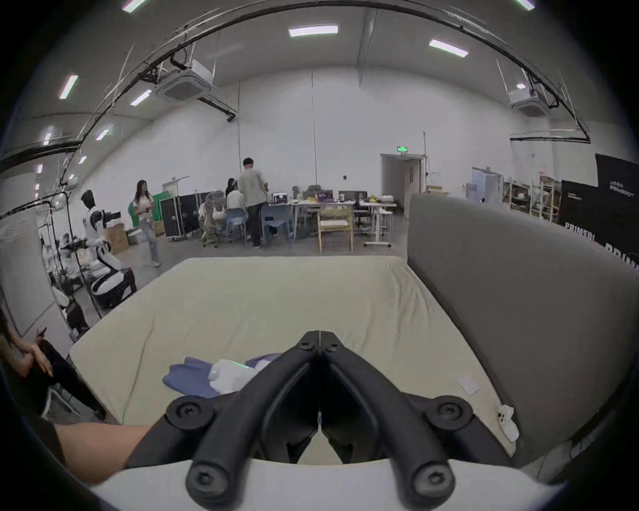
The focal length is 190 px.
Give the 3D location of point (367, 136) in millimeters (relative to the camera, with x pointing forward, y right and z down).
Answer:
(5029, 1494, -3713)

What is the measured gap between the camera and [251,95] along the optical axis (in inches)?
183.44

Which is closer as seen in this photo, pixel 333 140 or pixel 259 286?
pixel 259 286

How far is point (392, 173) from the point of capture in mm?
5909

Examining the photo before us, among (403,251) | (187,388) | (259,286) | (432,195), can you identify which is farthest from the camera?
(403,251)

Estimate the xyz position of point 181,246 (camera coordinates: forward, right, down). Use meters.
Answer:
(4.041, -3.539, -0.253)

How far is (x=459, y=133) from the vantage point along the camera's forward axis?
14.893 ft

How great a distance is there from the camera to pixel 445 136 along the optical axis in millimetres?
4687

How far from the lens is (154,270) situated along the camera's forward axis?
256.1 centimetres

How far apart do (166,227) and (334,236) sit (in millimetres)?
4764

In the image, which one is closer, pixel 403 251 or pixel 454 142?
pixel 403 251

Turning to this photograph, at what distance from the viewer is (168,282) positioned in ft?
3.664

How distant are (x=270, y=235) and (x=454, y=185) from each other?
6.279 m

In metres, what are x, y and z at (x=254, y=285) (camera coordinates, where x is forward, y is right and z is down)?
(1.083, -0.392, 0.178)

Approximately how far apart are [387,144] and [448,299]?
19.369 feet

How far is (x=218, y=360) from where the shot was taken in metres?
0.541

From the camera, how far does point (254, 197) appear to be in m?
3.208

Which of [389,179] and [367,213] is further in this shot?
[389,179]

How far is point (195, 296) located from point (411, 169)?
697.9cm

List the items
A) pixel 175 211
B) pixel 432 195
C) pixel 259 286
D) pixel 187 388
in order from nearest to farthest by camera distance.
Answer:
pixel 187 388 → pixel 432 195 → pixel 259 286 → pixel 175 211

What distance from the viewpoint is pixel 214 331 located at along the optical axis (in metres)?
0.693

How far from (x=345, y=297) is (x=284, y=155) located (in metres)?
5.750

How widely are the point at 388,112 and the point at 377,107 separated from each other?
404 millimetres
